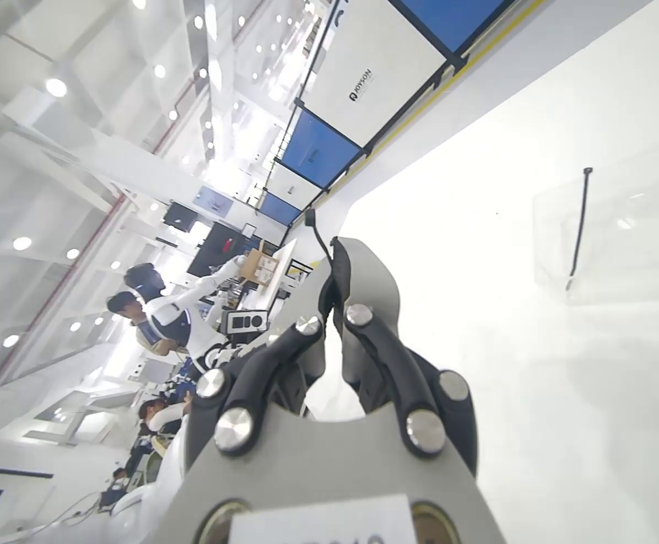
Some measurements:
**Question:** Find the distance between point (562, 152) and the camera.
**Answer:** 25 cm

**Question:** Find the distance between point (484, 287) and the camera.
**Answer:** 28 cm

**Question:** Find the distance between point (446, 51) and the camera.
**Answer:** 186 cm

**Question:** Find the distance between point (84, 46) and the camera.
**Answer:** 437 cm

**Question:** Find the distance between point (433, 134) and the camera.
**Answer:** 181 cm

